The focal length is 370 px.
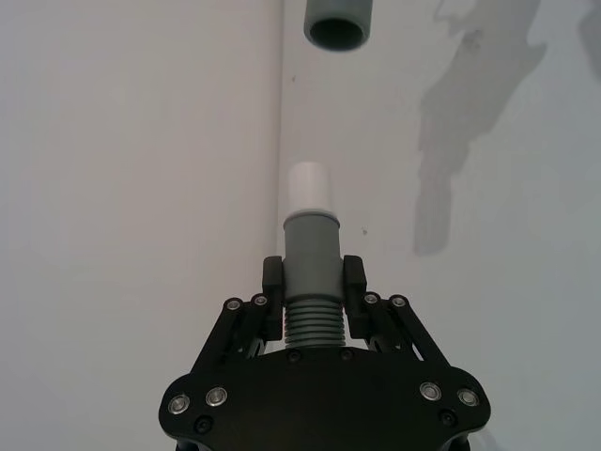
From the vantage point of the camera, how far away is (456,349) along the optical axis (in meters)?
0.24

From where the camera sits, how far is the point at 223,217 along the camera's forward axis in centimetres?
46.9

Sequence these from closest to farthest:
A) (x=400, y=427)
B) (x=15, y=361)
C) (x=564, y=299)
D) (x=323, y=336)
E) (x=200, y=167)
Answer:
(x=400, y=427) < (x=323, y=336) < (x=564, y=299) < (x=15, y=361) < (x=200, y=167)

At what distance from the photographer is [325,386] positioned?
0.10 metres

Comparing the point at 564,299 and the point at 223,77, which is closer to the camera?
the point at 564,299

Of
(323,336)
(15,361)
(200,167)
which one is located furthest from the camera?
(200,167)

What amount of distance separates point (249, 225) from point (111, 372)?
0.751 feet

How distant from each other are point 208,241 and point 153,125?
15.5cm

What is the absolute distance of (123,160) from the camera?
0.41m

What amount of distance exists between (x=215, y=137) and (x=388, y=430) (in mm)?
457

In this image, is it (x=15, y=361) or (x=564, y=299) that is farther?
(x=15, y=361)

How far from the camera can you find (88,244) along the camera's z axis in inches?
15.14

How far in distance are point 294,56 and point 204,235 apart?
27.4cm

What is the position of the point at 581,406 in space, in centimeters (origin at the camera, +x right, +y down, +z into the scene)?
(14.3, 9.1, 18.6)

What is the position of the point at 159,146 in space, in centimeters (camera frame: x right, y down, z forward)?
(-16.8, -9.7, 44.0)

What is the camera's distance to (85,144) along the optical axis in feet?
1.31

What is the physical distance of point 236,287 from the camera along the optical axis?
18.28 inches

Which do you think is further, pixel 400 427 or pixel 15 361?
pixel 15 361

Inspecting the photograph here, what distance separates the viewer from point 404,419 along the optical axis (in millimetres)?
94

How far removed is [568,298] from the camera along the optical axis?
205 mm

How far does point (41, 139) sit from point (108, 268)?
15.2 cm

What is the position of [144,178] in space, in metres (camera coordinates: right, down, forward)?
(-0.178, -0.055, 0.422)

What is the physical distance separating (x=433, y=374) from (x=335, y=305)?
0.159ft
